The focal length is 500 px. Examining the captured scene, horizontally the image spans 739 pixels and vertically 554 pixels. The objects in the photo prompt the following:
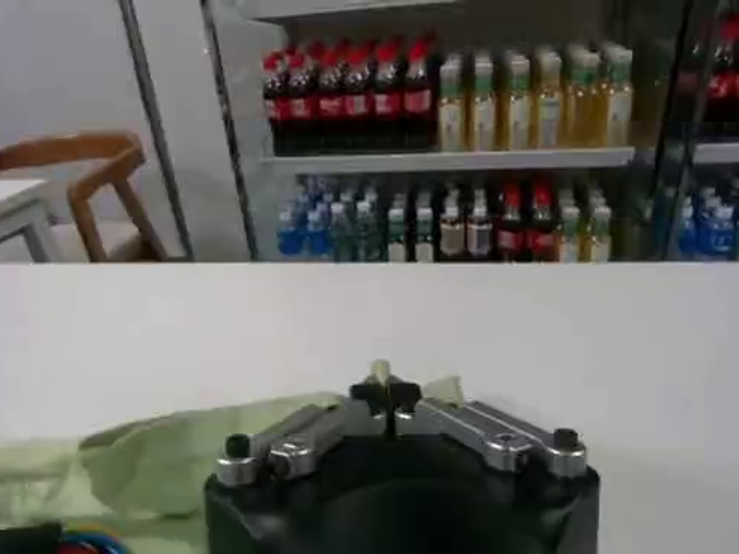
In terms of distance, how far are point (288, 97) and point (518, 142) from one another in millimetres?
559

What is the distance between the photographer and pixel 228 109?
1.143 m

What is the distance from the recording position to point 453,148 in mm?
1190

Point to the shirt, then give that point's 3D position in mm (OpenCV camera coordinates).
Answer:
(157,452), at (-139, 115, 324)

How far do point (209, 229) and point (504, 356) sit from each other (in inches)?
74.99

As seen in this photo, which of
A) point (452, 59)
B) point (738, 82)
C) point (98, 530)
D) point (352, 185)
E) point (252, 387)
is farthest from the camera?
point (352, 185)

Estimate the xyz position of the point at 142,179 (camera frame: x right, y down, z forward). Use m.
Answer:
(-0.934, -0.398, 2.053)

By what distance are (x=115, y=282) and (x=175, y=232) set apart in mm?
1676

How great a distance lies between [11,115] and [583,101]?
84.83 inches

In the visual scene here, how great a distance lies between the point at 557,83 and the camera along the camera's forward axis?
1095mm

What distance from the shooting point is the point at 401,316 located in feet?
1.466

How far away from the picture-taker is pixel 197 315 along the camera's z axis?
1.563ft

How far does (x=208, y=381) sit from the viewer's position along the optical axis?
0.387 metres

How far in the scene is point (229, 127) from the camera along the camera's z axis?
1.163 meters

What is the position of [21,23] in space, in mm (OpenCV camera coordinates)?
(-1276, -929, 1837)

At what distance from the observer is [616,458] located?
11.40 inches

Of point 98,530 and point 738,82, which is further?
point 738,82

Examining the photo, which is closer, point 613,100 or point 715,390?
point 715,390
